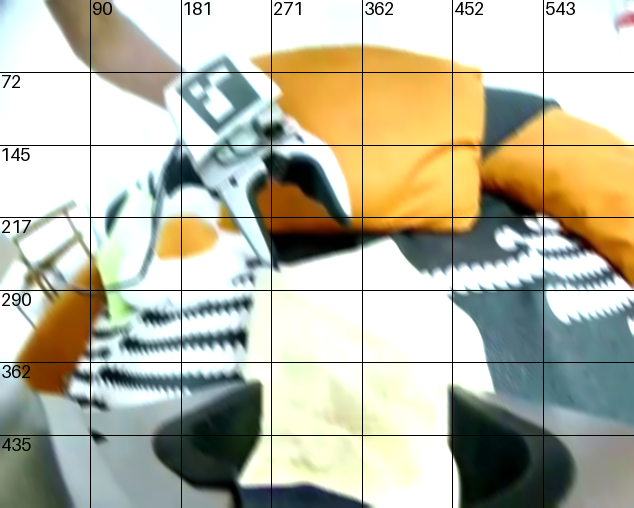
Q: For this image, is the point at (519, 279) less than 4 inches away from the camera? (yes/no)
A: No.
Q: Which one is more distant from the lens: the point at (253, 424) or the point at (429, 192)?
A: The point at (429, 192).
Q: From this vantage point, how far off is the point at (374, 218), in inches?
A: 13.8 inches.
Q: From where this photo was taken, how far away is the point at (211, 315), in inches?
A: 12.5 inches.
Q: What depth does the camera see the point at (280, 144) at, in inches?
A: 7.9 inches.
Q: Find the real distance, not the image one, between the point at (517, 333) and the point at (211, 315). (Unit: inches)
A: 16.4 inches.
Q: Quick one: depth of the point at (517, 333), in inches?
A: 5.4 inches.
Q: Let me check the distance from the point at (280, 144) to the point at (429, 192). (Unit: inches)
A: 9.6 inches.
